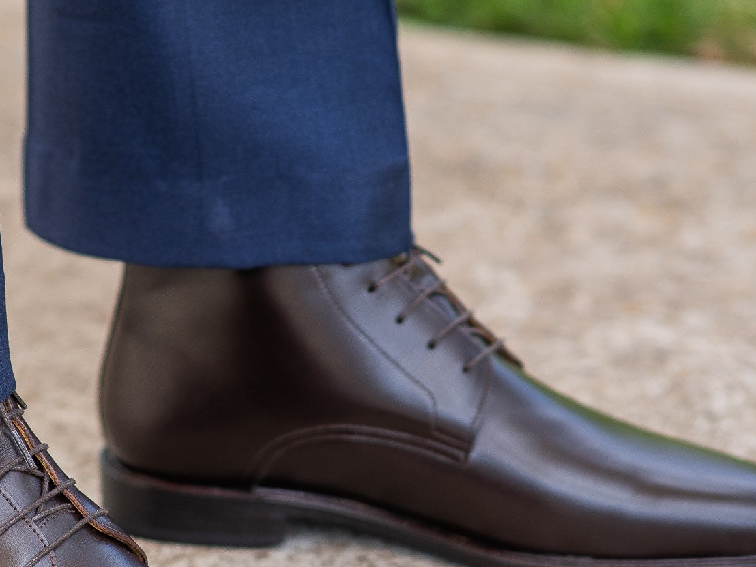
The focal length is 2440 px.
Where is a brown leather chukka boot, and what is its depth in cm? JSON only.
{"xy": [406, 434], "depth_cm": 93.9}
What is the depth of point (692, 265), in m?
1.26
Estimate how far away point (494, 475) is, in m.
0.93
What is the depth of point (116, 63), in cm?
92.8
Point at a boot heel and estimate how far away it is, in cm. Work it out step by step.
Pixel: (186, 509)
Edges: (102, 490), (286, 532)
Span in the image = sqrt((286 - 102)**2 + (532 - 490)**2) = 189 px
Physical span ~ 7.5 cm
Depth = focal length * physical span / span in the image = 2440 * 7.5 / 189 = 96.8 cm
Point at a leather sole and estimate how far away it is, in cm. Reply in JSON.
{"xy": [293, 505], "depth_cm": 96.5}
